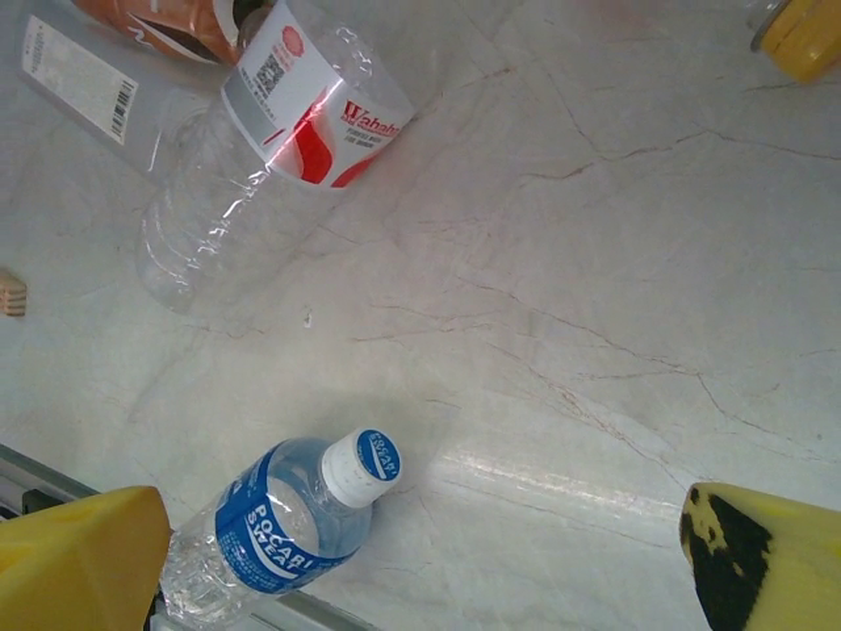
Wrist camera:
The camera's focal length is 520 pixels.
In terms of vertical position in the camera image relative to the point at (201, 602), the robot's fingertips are further up.
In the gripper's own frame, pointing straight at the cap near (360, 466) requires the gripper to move down.
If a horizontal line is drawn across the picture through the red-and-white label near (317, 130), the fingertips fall below it.
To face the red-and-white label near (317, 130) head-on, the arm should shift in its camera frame up.
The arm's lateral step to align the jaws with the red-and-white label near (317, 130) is 41 millimeters to the left.
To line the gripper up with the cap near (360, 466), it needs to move 24 millimeters to the left.
